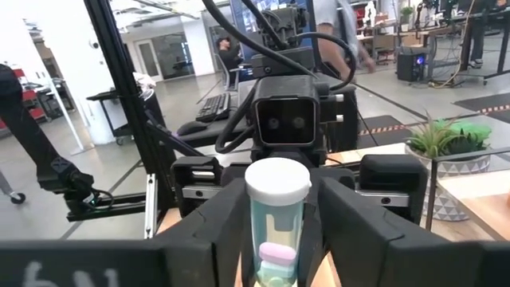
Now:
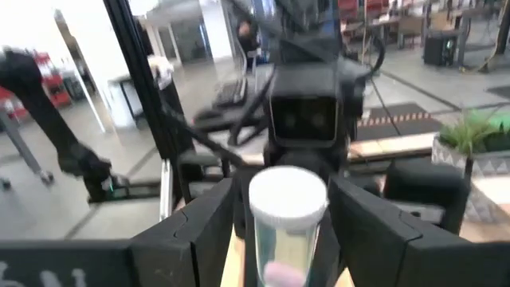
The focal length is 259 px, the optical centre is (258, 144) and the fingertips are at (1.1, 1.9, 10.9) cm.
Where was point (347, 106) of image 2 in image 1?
[323, 109]
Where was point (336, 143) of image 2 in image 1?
[315, 142]
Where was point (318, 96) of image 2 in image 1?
[298, 97]
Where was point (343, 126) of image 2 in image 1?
[321, 127]
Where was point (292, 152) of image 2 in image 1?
[277, 151]
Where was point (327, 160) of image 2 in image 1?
[308, 158]
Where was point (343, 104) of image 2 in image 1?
[320, 106]
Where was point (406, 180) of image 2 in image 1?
[374, 168]
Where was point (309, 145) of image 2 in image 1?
[292, 145]
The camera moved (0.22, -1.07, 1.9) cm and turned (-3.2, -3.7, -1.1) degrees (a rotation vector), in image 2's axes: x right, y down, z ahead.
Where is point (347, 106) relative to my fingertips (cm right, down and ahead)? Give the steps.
Same point in image 1: (323, 109)
Lens distortion: small
Corrected for the turn = (323, 109) rotated by (3.2, 3.7, 1.1) degrees = (343, 95)
Disparity in y = 95 − 106 = -11 px
Pixels from centre = 95 − 144 = -49 px
Depth = (focal length × move down − pixels from centre × move ahead) / disparity = (259 × (-1.07) − (-49) × 1.9) / (-11) = (-277.13 − (-93.1)) / (-11) = -184.03 / (-11) = 16.7 cm
Right of the camera = (x − centre x) × depth / focal length = (347 − 258) × 16.7 / 259 = 5.7 cm
Down from the camera = (y − centre y) × depth / focal length = (106 − 144) × 16.7 / 259 = -2.5 cm
From the fingertips = (right, down, depth) − fingertips = (5.7, -2.5, 16.7) − (1.1, 1.9, 10.9) = (4.6, -4.4, 5.8) cm
If I closed now, would that point be between the fingertips? no
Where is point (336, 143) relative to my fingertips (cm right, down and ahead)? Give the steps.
Same point in image 1: (315, 142)
Lens distortion: small
Corrected for the turn = (315, 142) rotated by (3.2, 3.7, 1.1) degrees = (333, 129)
Disparity in y = 129 − 143 = -14 px
Pixels from centre = 129 − 144 = -15 px
Depth = (focal length × move down − pixels from centre × move ahead) / disparity = (259 × (-1.07) − (-15) × 1.9) / (-14) = (-277.13 − (-28.5)) / (-14) = -248.63 / (-14) = 17.8 cm
Right of the camera = (x − centre x) × depth / focal length = (336 − 258) × 17.8 / 259 = 5.4 cm
Down from the camera = (y − centre y) × depth / focal length = (143 − 144) × 17.8 / 259 = -0.1 cm
From the fingertips = (right, down, depth) − fingertips = (5.4, -0.1, 17.8) − (1.1, 1.9, 10.9) = (4.3, -2.0, 6.9) cm
If I closed now, would that point be between the fingertips? no
